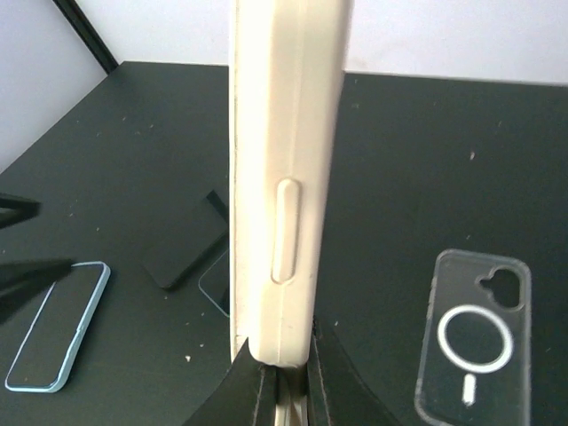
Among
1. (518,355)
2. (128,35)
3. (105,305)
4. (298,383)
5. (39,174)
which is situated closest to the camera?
(298,383)

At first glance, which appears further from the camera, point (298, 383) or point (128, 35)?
point (128, 35)

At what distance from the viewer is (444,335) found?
29.7cm

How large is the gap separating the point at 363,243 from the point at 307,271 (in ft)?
1.074

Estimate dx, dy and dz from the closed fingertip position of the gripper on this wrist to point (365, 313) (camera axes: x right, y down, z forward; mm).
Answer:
(77, 61, 231)

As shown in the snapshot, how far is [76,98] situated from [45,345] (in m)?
0.635

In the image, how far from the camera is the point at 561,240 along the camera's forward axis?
1.040 ft

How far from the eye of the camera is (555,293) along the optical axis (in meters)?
0.293

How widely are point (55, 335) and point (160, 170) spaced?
0.263 m

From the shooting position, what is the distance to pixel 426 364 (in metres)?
0.289

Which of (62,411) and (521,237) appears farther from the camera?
(62,411)

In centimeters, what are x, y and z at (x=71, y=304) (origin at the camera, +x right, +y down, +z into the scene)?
(-25.6, 11.1, 42.1)

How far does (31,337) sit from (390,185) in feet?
1.534

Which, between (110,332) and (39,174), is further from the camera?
(39,174)

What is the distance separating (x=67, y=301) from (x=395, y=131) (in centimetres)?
46.8

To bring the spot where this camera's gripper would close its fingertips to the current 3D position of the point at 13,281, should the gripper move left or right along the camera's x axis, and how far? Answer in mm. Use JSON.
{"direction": "left", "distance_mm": 178}

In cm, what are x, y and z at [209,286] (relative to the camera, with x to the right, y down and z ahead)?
(-7.8, 8.0, 38.4)

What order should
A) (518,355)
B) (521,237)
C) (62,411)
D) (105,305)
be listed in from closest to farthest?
(518,355), (521,237), (62,411), (105,305)

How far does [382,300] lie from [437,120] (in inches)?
10.15

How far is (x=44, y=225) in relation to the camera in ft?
1.771

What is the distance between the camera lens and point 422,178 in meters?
0.399

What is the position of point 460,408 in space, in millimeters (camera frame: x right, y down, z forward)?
(138, 150, 264)

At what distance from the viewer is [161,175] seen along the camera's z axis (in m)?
0.534

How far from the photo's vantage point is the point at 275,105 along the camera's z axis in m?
0.045

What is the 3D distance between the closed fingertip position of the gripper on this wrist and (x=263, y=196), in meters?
0.058

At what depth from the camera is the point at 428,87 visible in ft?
1.598

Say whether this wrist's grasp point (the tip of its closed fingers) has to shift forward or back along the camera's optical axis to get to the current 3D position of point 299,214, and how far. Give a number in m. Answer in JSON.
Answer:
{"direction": "back", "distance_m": 0.045}
